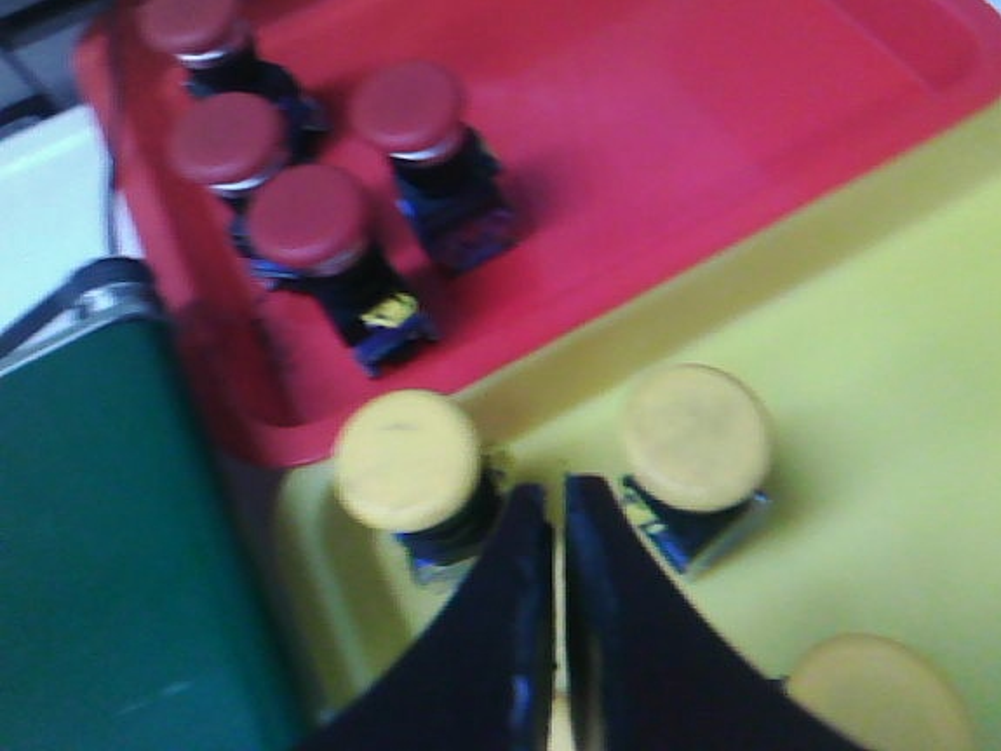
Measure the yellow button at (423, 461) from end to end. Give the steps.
Physical size: about 3.8 cm
Opposite edges: (335, 461), (481, 461)
Size in the image = 481 - 335 = 146 px
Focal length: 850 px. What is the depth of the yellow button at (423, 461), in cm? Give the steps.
Depth = focal length * physical size / size in the image = 850 * 3.8 / 146 = 22.1 cm
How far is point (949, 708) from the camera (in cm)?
17.8
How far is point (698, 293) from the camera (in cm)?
29.4
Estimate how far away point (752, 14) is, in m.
0.39
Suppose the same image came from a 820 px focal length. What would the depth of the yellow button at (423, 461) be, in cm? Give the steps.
Depth = focal length * physical size / size in the image = 820 * 3.8 / 146 = 21.3 cm
